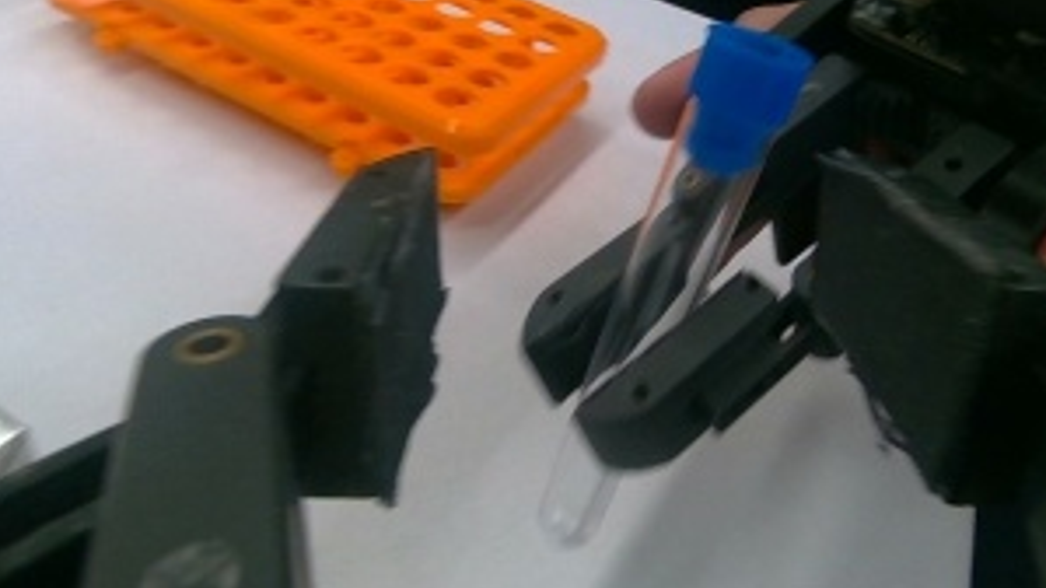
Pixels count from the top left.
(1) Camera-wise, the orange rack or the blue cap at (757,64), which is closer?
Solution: the blue cap
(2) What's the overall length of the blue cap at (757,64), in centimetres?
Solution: about 2.2 cm
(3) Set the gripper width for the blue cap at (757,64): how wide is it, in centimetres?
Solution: about 1.5 cm
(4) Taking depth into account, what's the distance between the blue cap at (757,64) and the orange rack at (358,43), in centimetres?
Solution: about 23.2 cm
